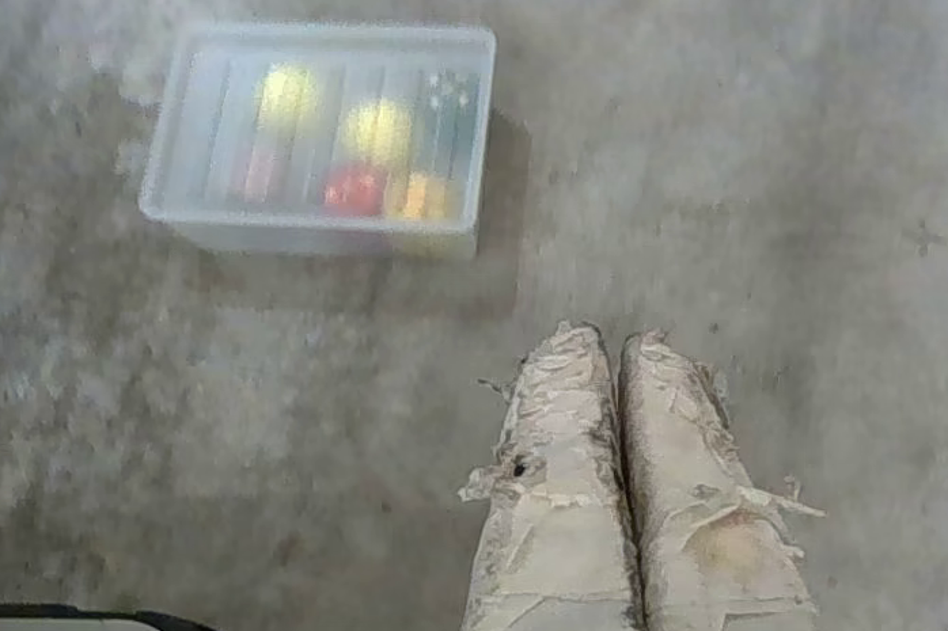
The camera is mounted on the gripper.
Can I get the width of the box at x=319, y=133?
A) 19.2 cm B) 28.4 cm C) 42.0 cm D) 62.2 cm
A

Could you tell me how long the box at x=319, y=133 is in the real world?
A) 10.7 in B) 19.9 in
A

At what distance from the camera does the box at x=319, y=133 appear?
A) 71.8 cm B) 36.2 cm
A

